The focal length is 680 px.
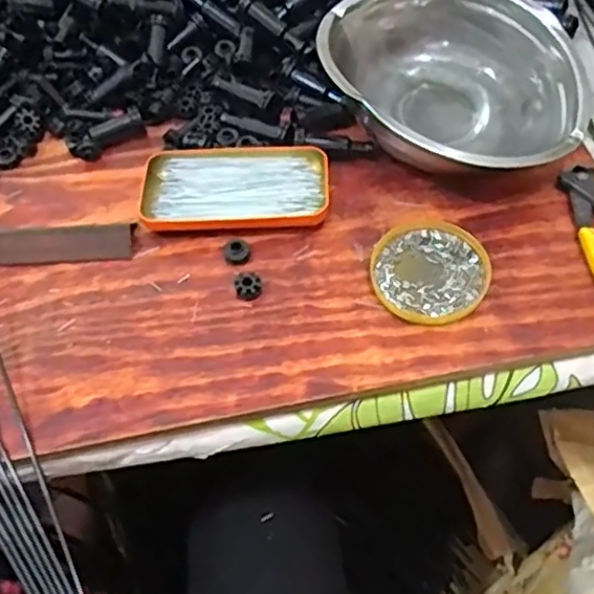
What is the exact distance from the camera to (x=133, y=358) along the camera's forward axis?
1.536 ft

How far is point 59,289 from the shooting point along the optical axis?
0.503 meters

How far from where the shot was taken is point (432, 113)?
22.77 inches

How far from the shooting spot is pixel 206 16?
618mm

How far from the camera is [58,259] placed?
51.8 centimetres

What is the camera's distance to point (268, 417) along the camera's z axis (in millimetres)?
454

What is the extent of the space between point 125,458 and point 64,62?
35.2 cm

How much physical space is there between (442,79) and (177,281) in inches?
11.86

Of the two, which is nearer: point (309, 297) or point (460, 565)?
point (309, 297)

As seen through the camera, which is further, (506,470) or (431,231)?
(506,470)

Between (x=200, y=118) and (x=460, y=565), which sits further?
(x=460, y=565)

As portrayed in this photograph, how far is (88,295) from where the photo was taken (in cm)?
50.0

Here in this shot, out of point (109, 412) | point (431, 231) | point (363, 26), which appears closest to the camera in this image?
point (109, 412)

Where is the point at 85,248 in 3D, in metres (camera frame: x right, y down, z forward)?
(-0.161, -0.037, 0.520)

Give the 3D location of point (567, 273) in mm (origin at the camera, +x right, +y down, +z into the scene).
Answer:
(197, -17, 491)

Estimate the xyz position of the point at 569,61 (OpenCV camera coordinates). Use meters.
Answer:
(0.210, -0.181, 0.520)

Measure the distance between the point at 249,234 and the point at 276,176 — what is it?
0.056m

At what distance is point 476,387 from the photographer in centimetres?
47.0

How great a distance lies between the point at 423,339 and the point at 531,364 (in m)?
0.076

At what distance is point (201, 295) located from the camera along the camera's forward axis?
0.494 m

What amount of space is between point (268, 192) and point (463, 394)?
0.213 metres

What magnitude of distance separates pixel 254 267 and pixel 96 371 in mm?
132

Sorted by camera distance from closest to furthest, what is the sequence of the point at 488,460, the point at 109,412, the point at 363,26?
the point at 109,412
the point at 363,26
the point at 488,460
